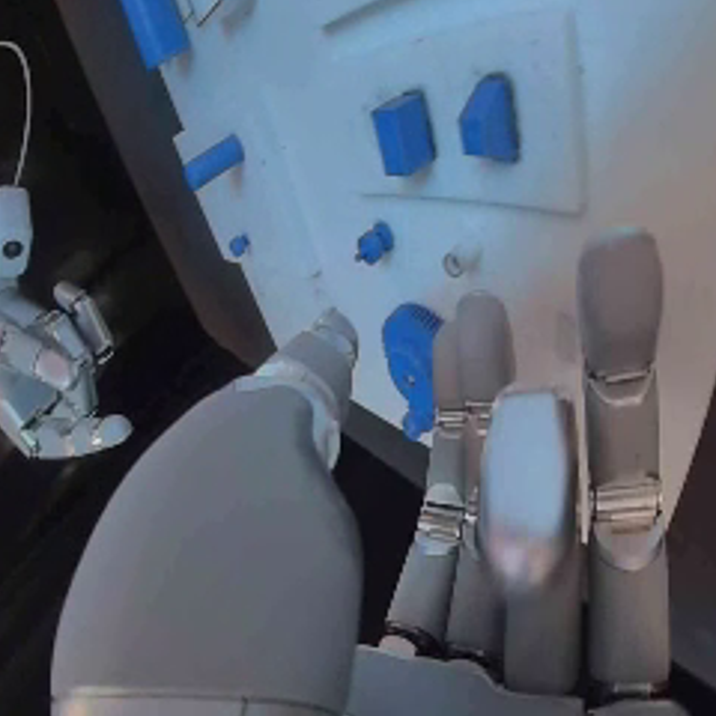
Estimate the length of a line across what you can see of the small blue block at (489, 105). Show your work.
True size ≈ 2.3 cm
Edges: (489, 76), (489, 156)
Size in the image = 156 - 76 = 80 px
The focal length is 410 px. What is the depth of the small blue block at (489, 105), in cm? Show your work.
Depth = focal length · true size / size in the image = 410 · 2.3 / 80 = 11.8 cm
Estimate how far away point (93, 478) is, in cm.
98.7
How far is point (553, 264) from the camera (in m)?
0.145
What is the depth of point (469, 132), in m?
0.113
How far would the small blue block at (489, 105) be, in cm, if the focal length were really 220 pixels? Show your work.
Depth = focal length · true size / size in the image = 220 · 2.3 / 80 = 6.3 cm
